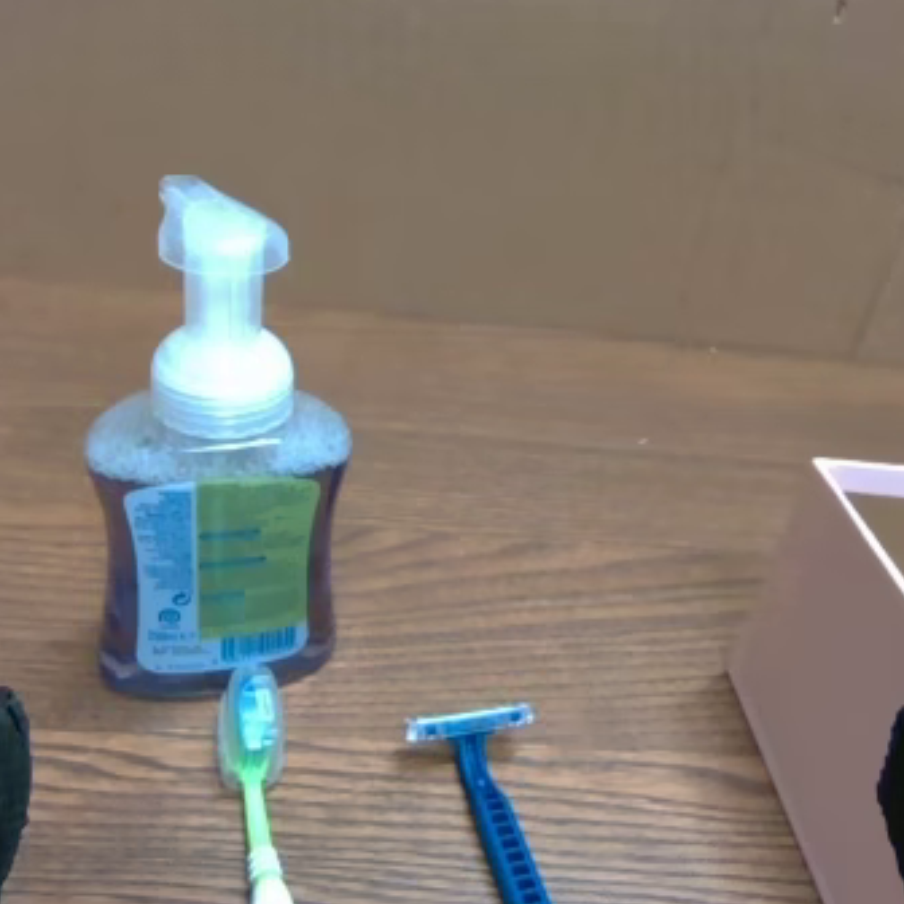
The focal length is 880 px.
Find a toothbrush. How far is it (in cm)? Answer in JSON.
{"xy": [254, 733], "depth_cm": 27.8}
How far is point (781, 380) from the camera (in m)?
0.595
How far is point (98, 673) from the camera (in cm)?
30.7
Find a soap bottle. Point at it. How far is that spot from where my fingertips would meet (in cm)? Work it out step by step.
Where the fingertips would meet: pixel (454, 734), depth ≈ 9.5 cm
Soap bottle: pixel (219, 450), depth ≈ 25.8 cm
Ahead = object depth − fingertip depth = 25.8 − 9.5 = 16.3 cm
Right of the fingertips ≈ -7.1 cm
Down from the fingertips ≈ -2.6 cm
Distance = √(ahead² + right² + down²) = √(16.3² + (-7.1)² + (-2.6)²) = 18.0 cm
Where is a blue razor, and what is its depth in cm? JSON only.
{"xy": [464, 727], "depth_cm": 29.4}
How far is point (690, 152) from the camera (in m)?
0.570
